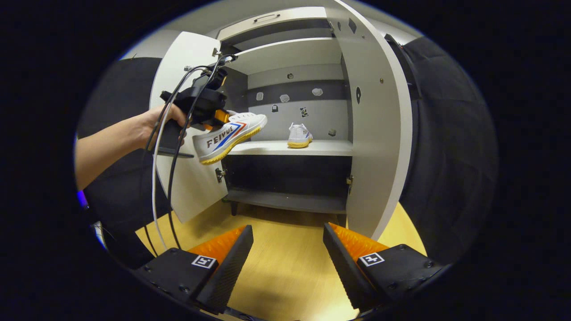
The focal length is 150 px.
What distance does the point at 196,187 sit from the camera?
0.397 metres

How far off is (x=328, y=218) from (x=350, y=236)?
464 millimetres

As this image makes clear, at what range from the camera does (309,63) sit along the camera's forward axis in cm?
51.9

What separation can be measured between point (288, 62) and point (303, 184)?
647mm

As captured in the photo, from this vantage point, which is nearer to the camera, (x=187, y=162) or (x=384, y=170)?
(x=384, y=170)

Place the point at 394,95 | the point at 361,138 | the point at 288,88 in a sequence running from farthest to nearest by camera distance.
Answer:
the point at 288,88 → the point at 361,138 → the point at 394,95

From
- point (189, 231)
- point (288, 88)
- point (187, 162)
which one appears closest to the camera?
point (187, 162)

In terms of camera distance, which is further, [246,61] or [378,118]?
[246,61]

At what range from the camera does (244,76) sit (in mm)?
606

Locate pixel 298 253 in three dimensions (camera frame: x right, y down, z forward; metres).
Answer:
(0.036, 0.316, 0.362)

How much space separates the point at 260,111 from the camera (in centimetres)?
69.1

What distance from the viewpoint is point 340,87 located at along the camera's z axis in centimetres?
53.2

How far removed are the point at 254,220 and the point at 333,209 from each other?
329mm

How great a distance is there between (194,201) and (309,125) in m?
0.598

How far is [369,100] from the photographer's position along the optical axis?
17.3cm

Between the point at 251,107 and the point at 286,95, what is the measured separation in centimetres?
20.7

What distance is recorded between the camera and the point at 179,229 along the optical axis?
0.433 metres

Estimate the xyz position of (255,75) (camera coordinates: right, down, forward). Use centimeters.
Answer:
(-17.1, -55.3, 62.1)

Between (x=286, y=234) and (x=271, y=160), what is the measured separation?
44.0 cm

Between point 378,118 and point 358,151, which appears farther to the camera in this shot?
point 358,151

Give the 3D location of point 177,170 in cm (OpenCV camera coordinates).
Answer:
(-31.7, 2.1, 32.6)

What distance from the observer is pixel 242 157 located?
0.664 meters

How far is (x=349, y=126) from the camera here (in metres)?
0.538
